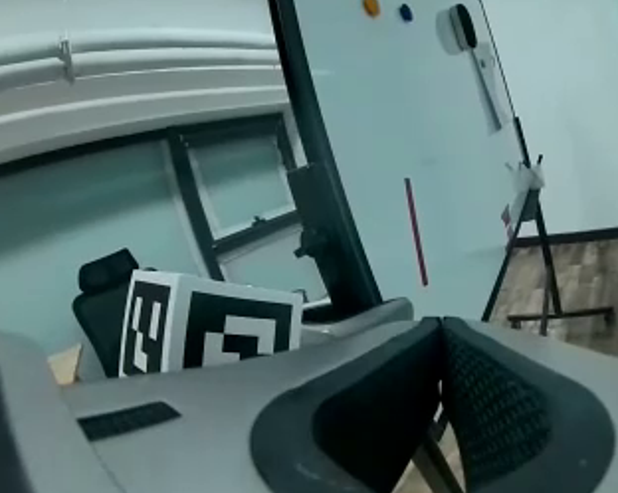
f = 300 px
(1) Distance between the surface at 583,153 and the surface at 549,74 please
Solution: 0.67m
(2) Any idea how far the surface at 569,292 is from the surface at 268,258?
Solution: That's roughly 2.22m.
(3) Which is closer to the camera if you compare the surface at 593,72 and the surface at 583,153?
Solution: the surface at 593,72
